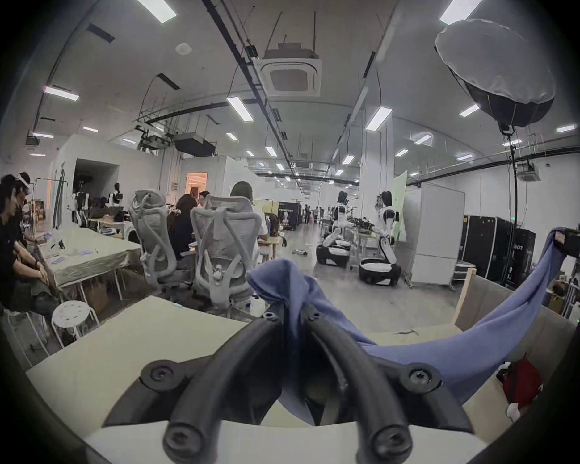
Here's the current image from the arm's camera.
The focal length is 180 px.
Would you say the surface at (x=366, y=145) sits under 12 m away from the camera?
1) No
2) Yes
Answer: 2
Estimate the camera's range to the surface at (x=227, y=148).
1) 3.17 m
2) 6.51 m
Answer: 2
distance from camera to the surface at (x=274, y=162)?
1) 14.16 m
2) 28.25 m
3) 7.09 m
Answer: 3
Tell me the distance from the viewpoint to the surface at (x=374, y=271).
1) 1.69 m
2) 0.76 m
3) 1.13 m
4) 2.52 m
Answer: 4
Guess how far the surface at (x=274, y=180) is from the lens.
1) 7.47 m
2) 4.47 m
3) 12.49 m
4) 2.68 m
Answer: 1
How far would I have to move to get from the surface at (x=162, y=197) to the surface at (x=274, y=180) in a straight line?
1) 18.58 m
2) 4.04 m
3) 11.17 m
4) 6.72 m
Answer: 4
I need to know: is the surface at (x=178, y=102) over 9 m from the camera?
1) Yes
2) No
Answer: 2
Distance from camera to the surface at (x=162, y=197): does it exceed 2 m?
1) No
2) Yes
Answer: 1
